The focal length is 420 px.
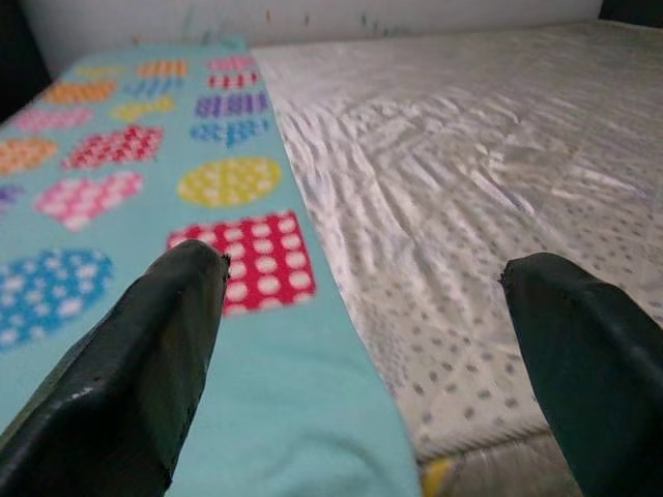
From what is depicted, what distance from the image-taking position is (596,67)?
94.2cm

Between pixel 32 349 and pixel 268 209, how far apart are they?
0.804 ft

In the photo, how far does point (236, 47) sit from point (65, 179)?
2.686ft

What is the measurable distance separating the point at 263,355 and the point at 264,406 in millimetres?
44

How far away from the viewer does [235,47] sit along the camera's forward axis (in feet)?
3.984

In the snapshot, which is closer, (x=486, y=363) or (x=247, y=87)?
(x=486, y=363)

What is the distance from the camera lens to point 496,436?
0.821 ft

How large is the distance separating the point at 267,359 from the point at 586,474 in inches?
9.50

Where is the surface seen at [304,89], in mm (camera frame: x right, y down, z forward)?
(-54, -324, 871)

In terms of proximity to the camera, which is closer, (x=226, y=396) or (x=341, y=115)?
(x=226, y=396)

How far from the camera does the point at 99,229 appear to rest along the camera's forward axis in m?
0.452

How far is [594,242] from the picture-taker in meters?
0.399

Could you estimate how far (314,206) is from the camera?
47.5cm

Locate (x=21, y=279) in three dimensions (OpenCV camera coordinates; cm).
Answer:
(-28.0, 2.8, 38.6)

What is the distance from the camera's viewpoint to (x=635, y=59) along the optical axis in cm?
99.3

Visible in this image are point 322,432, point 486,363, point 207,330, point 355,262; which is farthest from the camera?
point 355,262

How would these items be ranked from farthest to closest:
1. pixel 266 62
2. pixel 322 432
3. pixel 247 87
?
pixel 266 62 > pixel 247 87 > pixel 322 432

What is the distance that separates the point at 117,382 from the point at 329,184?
0.471 m

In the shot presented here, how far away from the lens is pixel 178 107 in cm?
79.0

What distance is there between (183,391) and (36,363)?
0.297 m

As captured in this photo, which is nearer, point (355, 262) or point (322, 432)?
point (322, 432)

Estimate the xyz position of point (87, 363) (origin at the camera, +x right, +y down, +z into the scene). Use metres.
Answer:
(-0.033, 0.016, 0.057)

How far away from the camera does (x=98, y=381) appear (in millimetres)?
55
